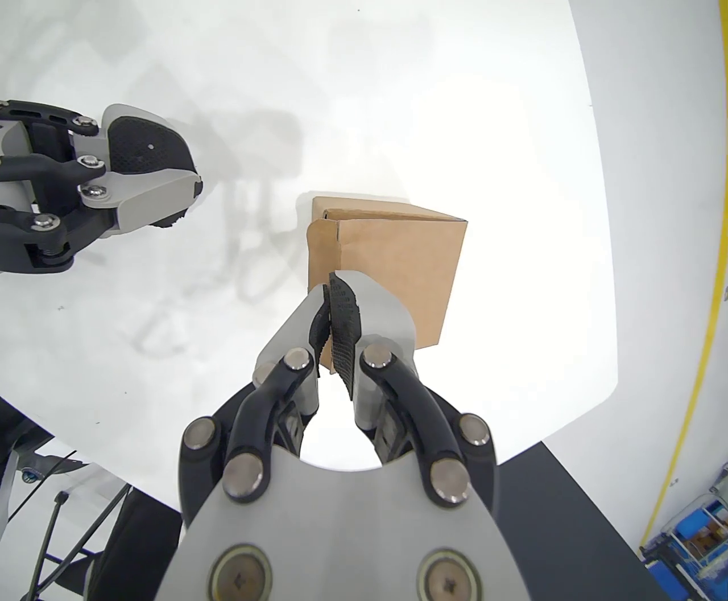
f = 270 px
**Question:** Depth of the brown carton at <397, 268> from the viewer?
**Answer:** Approx. 5.1in

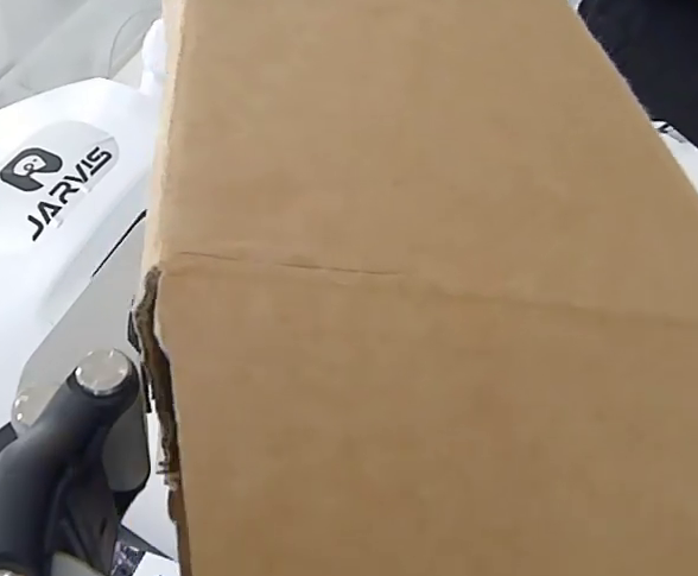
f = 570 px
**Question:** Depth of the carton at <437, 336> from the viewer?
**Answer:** Approx. 2.9in

